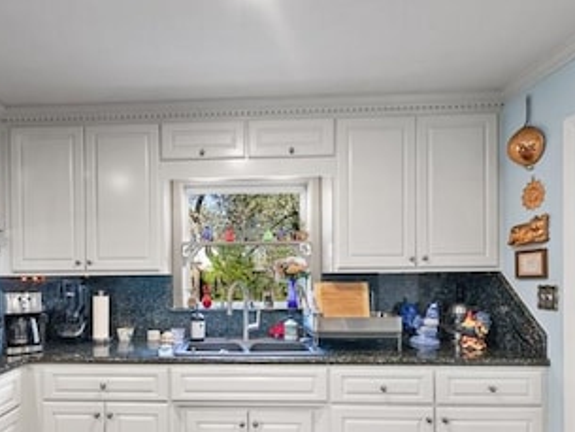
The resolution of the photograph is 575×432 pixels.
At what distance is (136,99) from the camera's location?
2.80m

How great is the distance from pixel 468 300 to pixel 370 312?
0.63 m

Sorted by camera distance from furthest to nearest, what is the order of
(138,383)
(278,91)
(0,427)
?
1. (278,91)
2. (138,383)
3. (0,427)

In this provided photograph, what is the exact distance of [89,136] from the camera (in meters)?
2.81

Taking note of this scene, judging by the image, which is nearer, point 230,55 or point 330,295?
point 230,55

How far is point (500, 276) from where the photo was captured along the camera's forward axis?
2.90 metres

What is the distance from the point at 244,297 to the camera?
296 cm

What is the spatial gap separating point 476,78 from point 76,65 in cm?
211

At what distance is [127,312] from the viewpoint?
295 cm

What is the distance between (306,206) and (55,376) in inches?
72.7

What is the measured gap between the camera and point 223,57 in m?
2.36

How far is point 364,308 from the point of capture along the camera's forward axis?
2835 mm

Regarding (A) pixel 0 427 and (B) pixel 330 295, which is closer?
(A) pixel 0 427

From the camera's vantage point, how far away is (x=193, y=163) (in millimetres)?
2855

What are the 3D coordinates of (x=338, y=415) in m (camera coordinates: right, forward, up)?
(0.25, 2.42, -1.07)

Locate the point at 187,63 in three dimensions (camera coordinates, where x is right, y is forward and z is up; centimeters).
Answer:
(-52, 240, 74)

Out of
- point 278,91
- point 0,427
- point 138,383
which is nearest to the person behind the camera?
point 0,427

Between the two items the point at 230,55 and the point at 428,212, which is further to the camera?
the point at 428,212

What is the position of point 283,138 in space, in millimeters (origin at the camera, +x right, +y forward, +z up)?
(-53, 2911, 436)

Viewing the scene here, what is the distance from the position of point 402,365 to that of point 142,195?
5.80ft

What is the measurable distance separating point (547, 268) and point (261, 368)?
1.52 m

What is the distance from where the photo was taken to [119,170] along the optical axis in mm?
2808

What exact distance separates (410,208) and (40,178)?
2235 millimetres
